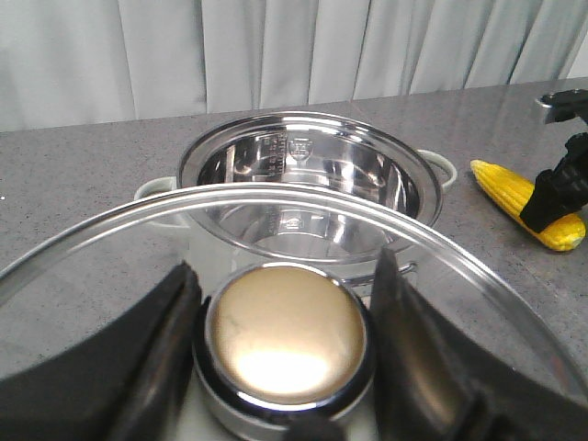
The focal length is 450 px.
Prompt: Pixel (180, 268) and pixel (266, 65): distance?
1) 1344 millimeters
2) 702 millimeters
Response: 2

Prompt: Pixel (265, 180) nearer to the lens than pixel (350, 333)?
1) No
2) Yes
Response: 1

Prompt: Is it pixel (84, 95) or pixel (180, 268) that's farther from the camera?
1) pixel (84, 95)
2) pixel (180, 268)
Response: 1

Prompt: what is distance between pixel (84, 95) and pixel (180, 162)
1) 547 millimeters
2) 390 millimeters
Response: 2

Prompt: When you look at this picture and think about how far things are from the camera, which would you say is nearer, pixel (522, 97) or pixel (180, 162)?
1) pixel (522, 97)
2) pixel (180, 162)
Response: 2

Prompt: Next, the distance between pixel (265, 180) and pixel (522, 97).
1) 327 millimeters
2) 698 millimeters
3) 72 millimeters
4) 153 millimeters
Response: 2

Prompt: How much distance separates the camera from pixel (266, 65)?
1) 407 millimeters
2) 2733 millimeters
3) 1449 millimeters
4) 768 millimeters
Response: 4

